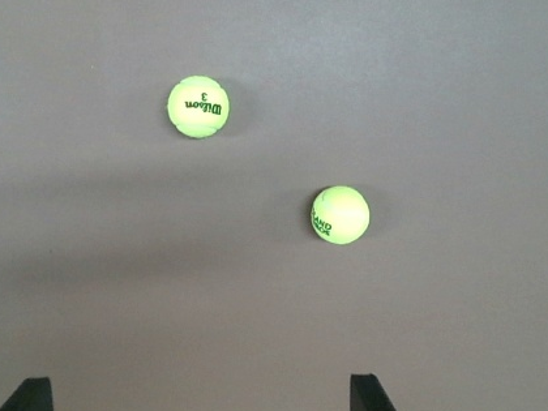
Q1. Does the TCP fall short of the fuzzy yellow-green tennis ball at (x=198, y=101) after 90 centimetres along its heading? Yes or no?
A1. no

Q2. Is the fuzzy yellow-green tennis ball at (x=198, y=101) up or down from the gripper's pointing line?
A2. up

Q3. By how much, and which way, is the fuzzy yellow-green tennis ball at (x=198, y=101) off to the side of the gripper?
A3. left: 1.0 inches

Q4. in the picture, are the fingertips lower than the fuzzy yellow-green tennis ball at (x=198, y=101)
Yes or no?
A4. yes

